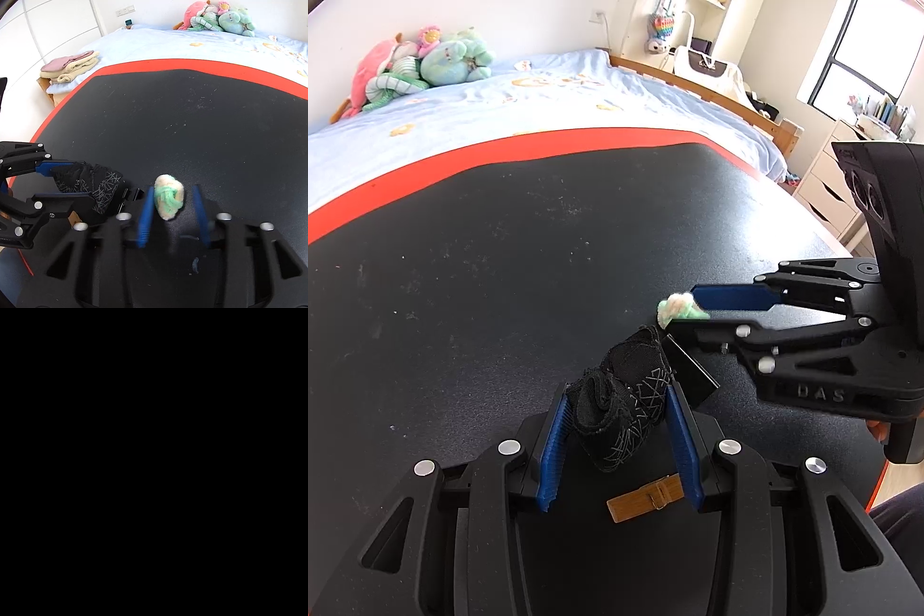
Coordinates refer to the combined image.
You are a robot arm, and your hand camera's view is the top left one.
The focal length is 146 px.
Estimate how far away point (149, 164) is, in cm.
15.1
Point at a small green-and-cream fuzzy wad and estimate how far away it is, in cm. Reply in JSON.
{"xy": [170, 200], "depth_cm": 11.1}
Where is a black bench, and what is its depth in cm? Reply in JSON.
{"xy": [220, 130], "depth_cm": 16.2}
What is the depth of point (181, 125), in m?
0.174
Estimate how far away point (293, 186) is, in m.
0.109
